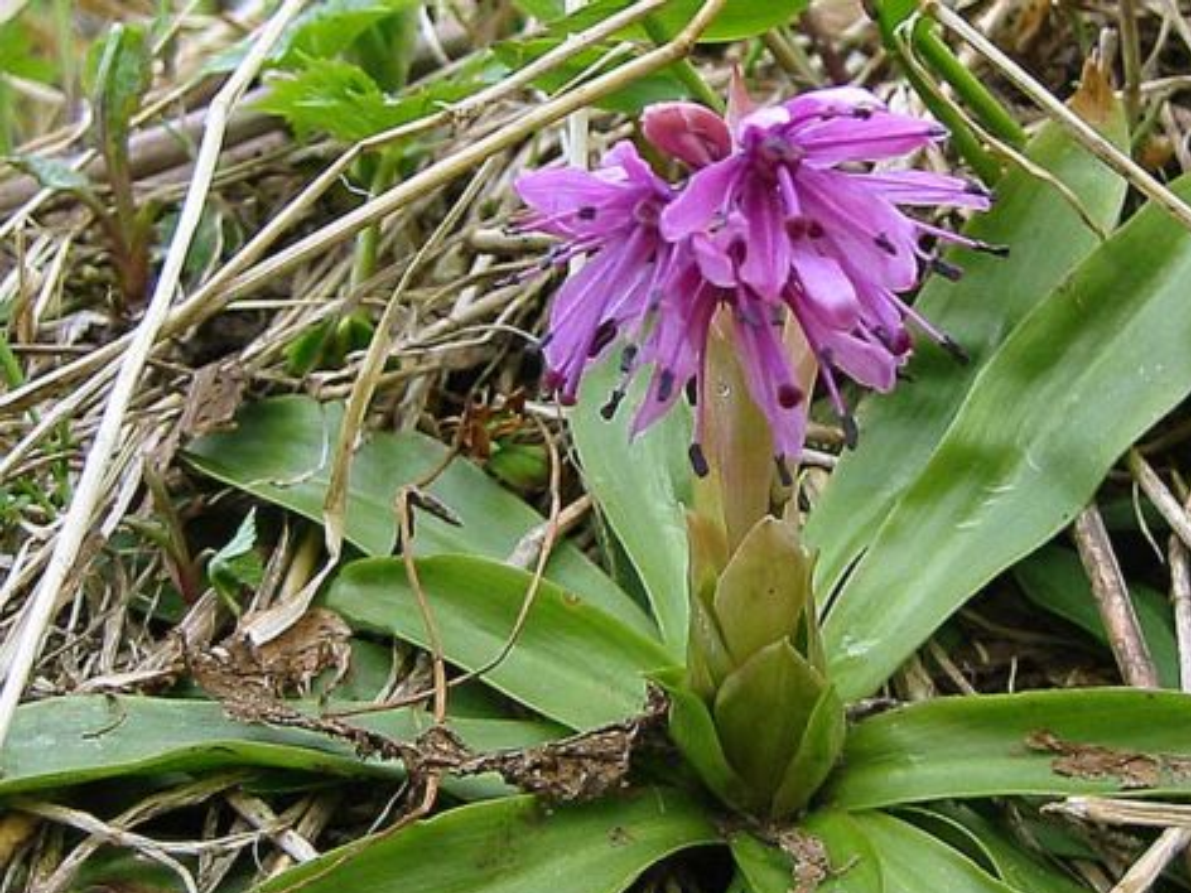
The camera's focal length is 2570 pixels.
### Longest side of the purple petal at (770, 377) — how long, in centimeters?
2.2 cm, roughly.

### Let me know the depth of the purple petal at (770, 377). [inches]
Its depth is about 13.5 in.

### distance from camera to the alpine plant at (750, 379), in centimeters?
Its depth is about 34.4 cm.

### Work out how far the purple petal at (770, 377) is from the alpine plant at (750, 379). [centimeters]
~0.3 cm

